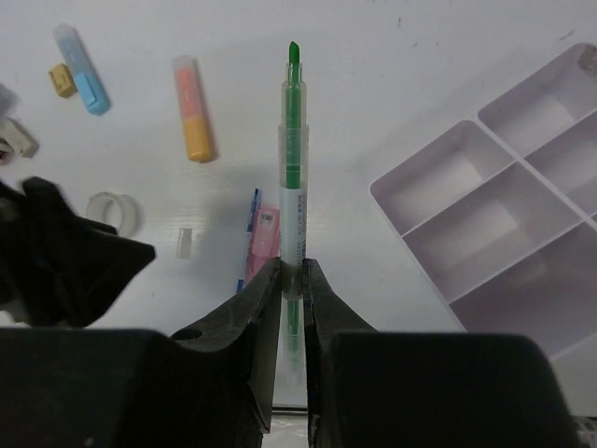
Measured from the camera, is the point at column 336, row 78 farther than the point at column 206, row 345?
yes

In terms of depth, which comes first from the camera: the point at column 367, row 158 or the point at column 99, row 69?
point at column 367, row 158

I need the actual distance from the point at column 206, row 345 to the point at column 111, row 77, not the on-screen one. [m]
0.450

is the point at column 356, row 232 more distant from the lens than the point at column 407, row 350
yes

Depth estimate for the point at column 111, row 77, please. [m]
0.418

